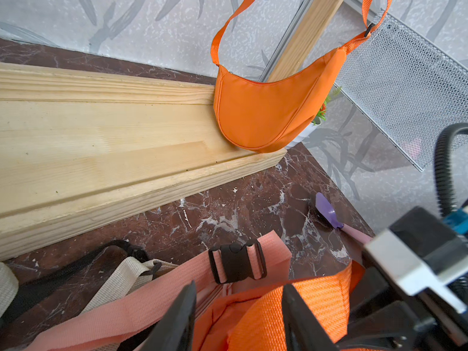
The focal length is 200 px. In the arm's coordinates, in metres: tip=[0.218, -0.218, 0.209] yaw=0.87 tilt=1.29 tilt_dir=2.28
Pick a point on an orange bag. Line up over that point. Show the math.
Orange bag: at (263, 112)
Going straight down, the gripper lands at: (148, 349)
Offset right in the picture ≈ 0.099 m
Offset up in the picture ≈ 0.367 m
Picture right, in the arm's axes = (cos(yaw), sin(yaw)) = (cos(0.87), sin(0.87)) = (0.645, 0.764)
Picture up, in the arm's axes = (-sin(yaw), cos(yaw)) = (-0.764, 0.645)
Move = offset right · picture right + offset up · picture up = 0.099 · (0.645, 0.764) + 0.367 · (-0.764, 0.645) = (-0.217, 0.312) m
Target = tip + move = (0.218, -0.218) + (-0.217, 0.312) = (0.001, 0.094) m
Distance to move = √((-0.217)² + 0.312²) = 0.380 m
Lined up before moving (within 0.02 m)? 0.380 ≥ 0.02, so no
